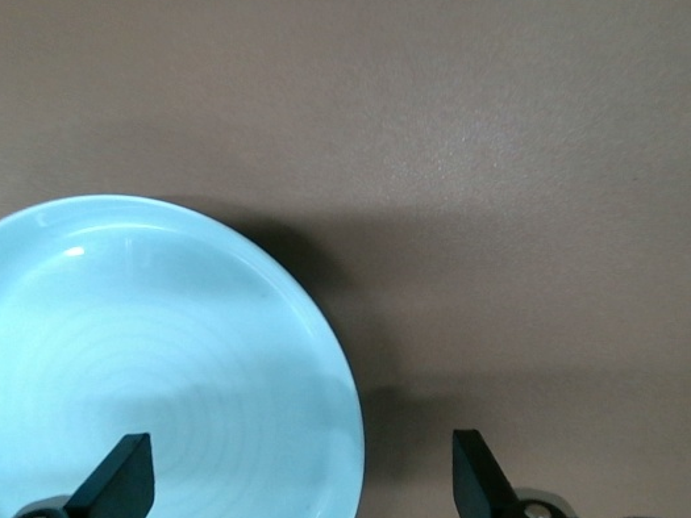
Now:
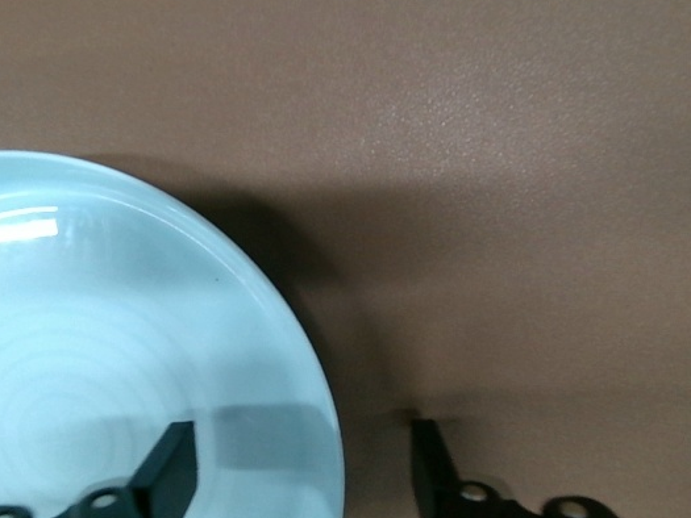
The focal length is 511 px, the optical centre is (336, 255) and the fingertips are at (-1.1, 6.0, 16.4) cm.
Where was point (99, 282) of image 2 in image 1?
[167, 295]
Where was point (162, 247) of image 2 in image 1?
[219, 268]
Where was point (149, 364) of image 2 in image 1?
[205, 360]
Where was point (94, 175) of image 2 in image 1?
[169, 212]
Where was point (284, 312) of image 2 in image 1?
[319, 320]
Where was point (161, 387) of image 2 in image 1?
[213, 378]
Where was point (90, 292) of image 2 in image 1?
[160, 303]
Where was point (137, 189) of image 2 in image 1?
[201, 223]
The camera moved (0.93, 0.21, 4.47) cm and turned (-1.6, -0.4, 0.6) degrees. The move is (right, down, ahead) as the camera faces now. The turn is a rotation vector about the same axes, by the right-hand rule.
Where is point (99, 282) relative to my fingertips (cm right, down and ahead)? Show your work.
Same point in image 1: (167, 295)
Lens distortion: small
Without the rotation = (167, 295) rotated by (1.6, 0.4, -0.6) degrees = (172, 282)
Disparity in x = 172 − 99 = 73 px
Pixels from centre = 172 − 336 = -164 px
Depth = (focal length × move right − pixels from centre × move ahead) / disparity = (511 × 0.93 − (-164) × 4.47) / 73 = (475.23 − (-733.08)) / 73 = 1208.31 / 73 = 16.6 cm
Right of the camera = (x − centre x) × depth / focal length = (99 − 336) × 16.6 / 511 = -7.7 cm
Down from the camera = (y − centre y) × depth / focal length = (282 − 255) × 16.6 / 511 = 0.9 cm
Offset = (right, down, depth) − fingertips = (-7.7, 0.9, 16.6) − (-1.1, 6.0, 16.4) = (-6.6, -5.1, 0.2) cm
Between the fingers? no
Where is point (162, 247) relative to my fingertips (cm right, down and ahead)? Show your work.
Same point in image 1: (219, 268)
Lens distortion: small
Without the rotation = (219, 268) rotated by (1.6, 0.4, -0.6) degrees = (223, 255)
Disparity in x = 223 − 162 = 61 px
Pixels from centre = 223 − 336 = -113 px
Depth = (focal length × move right − pixels from centre × move ahead) / disparity = (511 × 0.93 − (-113) × 4.47) / 61 = (475.23 − (-505.11)) / 61 = 980.34 / 61 = 16.1 cm
Right of the camera = (x − centre x) × depth / focal length = (162 − 336) × 16.1 / 511 = -5.5 cm
Down from the camera = (y − centre y) × depth / focal length = (247 − 255) × 16.1 / 511 = -0.3 cm
Offset = (right, down, depth) − fingertips = (-5.5, -0.3, 16.1) − (-1.1, 6.0, 16.4) = (-4.4, -6.3, -0.3) cm
Between the fingers? no
